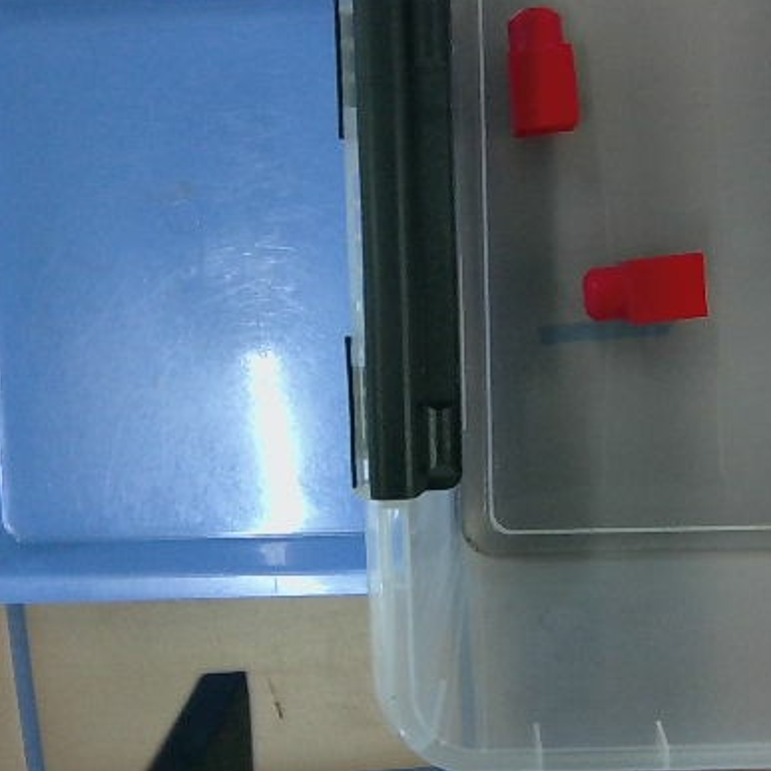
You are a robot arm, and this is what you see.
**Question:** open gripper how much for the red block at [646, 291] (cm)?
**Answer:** Probably around 3.1 cm.

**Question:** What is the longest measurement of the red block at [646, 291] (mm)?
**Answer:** Approximately 58 mm.

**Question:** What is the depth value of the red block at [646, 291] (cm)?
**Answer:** It's 44.2 cm away.

